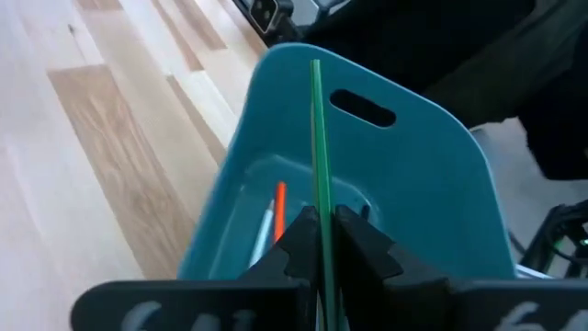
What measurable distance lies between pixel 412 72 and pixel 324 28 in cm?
23.9

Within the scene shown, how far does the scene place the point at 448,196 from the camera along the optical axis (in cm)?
24.6

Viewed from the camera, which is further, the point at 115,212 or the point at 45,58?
the point at 45,58

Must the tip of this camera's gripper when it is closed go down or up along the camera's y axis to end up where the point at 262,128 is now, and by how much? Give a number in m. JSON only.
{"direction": "up", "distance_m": 0.054}

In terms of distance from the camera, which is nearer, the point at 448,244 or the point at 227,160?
the point at 227,160

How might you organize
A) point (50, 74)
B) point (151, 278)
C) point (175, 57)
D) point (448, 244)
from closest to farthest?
point (151, 278) < point (448, 244) < point (50, 74) < point (175, 57)

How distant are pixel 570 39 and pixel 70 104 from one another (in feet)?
2.604

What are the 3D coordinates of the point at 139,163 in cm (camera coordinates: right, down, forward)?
(-13.2, -0.4, 24.8)

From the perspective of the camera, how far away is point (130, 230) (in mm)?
220

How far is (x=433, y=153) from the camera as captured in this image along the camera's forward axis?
0.255 meters

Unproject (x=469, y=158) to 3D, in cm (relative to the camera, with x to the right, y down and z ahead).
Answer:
(13.7, -0.8, 23.5)

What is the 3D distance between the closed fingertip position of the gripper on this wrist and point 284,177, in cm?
18.2

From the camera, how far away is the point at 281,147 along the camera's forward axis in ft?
0.937

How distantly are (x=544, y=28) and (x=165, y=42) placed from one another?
26.21 inches

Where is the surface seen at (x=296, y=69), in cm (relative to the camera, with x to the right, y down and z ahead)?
(0.0, -7.3, 21.9)

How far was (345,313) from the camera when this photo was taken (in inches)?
3.29

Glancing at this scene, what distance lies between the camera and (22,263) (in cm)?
18.6

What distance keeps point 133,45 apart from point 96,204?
0.178m

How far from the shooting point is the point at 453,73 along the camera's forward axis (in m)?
0.648

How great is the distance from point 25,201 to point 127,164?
68 mm

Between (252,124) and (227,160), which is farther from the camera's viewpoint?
(252,124)

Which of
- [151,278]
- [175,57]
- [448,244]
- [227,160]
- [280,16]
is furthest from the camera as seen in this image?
[280,16]

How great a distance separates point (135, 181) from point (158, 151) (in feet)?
0.113

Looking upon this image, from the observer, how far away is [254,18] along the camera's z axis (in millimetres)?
385

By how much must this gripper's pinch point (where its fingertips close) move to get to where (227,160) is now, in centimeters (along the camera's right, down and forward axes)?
(-5.4, -2.4, 7.8)

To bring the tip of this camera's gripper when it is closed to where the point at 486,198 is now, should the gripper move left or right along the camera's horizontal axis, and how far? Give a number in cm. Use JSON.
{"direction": "right", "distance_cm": 12.9}

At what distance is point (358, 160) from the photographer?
0.291 meters
